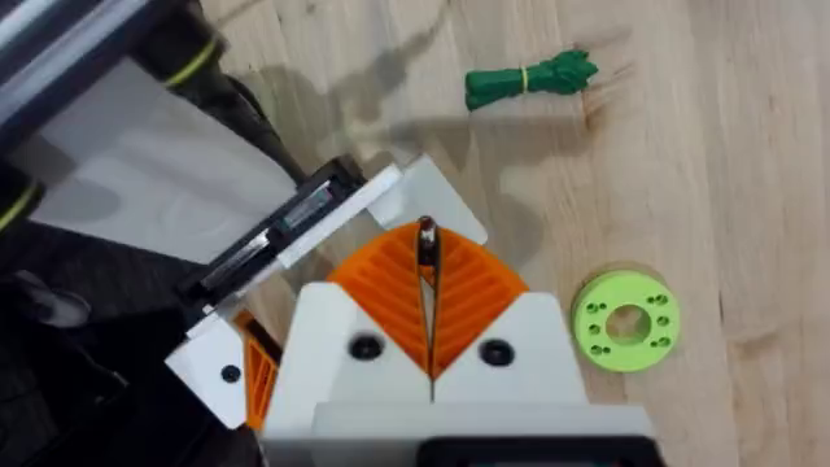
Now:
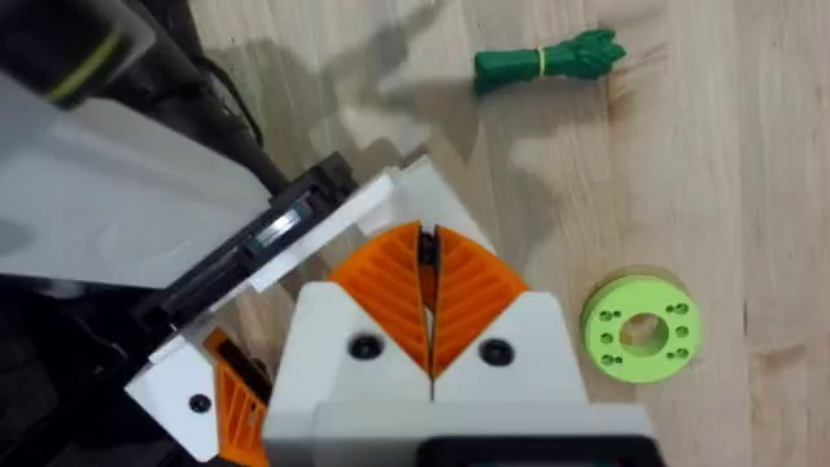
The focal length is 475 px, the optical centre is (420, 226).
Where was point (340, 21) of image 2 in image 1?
[346, 47]
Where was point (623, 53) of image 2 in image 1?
[596, 70]
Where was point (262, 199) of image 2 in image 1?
[289, 187]
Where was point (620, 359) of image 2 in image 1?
[608, 350]
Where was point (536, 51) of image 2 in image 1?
[519, 70]
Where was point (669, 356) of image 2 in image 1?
[653, 345]
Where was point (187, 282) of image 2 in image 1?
[226, 257]
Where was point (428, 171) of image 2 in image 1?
[431, 166]
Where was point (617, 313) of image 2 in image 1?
[603, 305]
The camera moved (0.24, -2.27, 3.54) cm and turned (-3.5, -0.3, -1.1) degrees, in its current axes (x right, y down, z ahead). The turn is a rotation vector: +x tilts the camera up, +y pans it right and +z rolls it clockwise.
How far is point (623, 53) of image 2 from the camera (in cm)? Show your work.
In image 1: (596, 70)
Lens distortion: small
Corrected for the turn = (596, 70) rotated by (3.5, 0.3, 1.1) degrees = (606, 40)
Parallax in x = 606 - 623 = -17 px
Pixels from centre = 606 - 420 = 186 px
Depth = (focal length * move right - pixels from centre * move ahead) / parallax = (475 * 0.24 - 186 * 3.54) / (-17) = (114 - 658.44) / (-17) = -544.44 / (-17) = 32.0 cm
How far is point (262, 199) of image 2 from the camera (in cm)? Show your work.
In image 1: (289, 187)
Lens distortion: small
Corrected for the turn = (289, 187) rotated by (3.5, 0.3, 1.1) degrees = (292, 155)
Parallax in y = 155 - 199 = -44 px
Pixels from centre = 155 - 226 = -71 px
Depth = (focal length * move down - pixels from centre * move ahead) / parallax = (475 * (-2.27) - (-71) * 3.54) / (-44) = (-1078.25 - (-251.34)) / (-44) = -826.91 / (-44) = 18.8 cm
